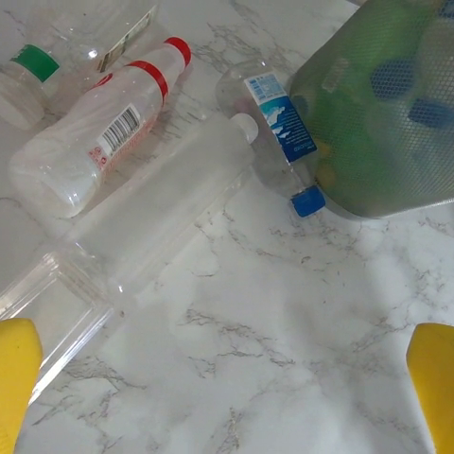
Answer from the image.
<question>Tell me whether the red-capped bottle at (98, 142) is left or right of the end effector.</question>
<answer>Left</answer>
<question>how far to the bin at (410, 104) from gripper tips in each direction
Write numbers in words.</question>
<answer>Fifteen centimetres to the right, one centimetre up, twenty-four centimetres forward</answer>
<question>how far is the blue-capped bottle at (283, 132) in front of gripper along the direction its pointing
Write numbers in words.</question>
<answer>Twenty-eight centimetres</answer>
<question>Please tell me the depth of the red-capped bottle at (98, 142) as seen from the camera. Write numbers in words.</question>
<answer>Twenty-six centimetres</answer>
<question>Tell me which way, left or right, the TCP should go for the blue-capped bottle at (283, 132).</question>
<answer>Right</answer>
